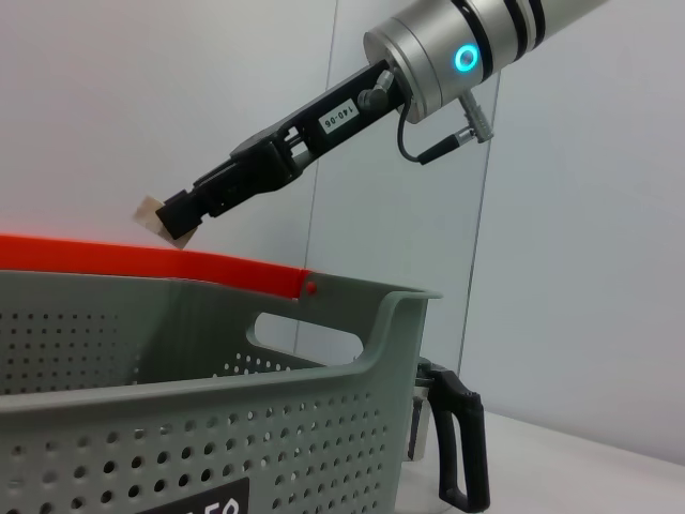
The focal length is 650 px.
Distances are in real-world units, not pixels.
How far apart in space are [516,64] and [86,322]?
0.717m

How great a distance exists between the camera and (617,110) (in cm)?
85.9

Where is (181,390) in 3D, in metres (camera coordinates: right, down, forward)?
(-0.054, 0.045, 0.231)

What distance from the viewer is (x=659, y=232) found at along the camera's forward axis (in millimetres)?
824

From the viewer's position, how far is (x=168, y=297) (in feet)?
1.689

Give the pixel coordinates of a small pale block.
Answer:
(146, 209)

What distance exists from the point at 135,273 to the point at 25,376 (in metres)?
0.104

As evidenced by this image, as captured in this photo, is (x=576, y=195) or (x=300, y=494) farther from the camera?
(x=576, y=195)

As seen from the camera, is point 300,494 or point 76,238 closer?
point 300,494

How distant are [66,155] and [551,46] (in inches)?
27.48

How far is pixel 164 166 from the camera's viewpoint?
52.6 centimetres

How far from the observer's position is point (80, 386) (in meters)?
0.474

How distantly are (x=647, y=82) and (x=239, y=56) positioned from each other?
0.552 metres

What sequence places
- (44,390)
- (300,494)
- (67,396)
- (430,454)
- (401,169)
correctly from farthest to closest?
(401,169)
(430,454)
(44,390)
(300,494)
(67,396)

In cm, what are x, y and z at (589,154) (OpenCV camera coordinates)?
(33.8, -14.3, 87.7)

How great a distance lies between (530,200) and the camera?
92.1 centimetres

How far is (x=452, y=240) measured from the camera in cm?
90.3

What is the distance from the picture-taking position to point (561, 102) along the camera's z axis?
0.900m
